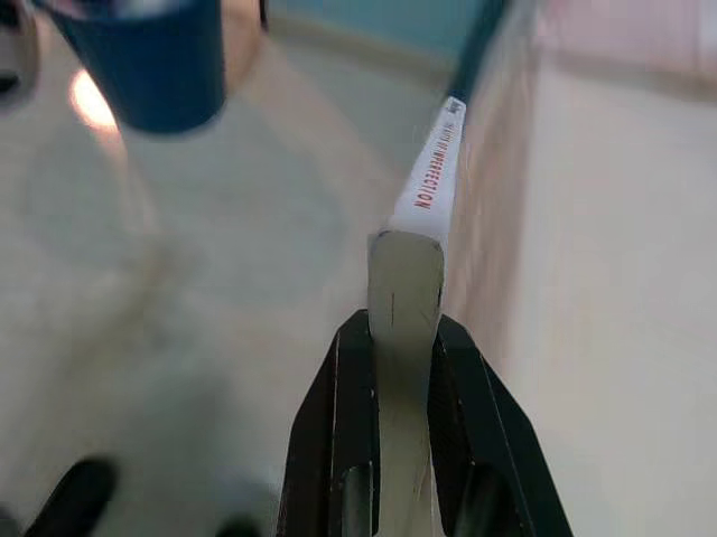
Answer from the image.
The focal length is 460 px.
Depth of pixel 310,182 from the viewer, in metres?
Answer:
0.889 metres.
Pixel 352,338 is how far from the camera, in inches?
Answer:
3.3 inches.
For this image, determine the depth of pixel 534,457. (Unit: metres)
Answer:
0.066 metres.
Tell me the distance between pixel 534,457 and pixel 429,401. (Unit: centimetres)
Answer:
2.6 centimetres.
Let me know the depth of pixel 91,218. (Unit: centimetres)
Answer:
82.4 centimetres.
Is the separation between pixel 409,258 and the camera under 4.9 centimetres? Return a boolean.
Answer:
False
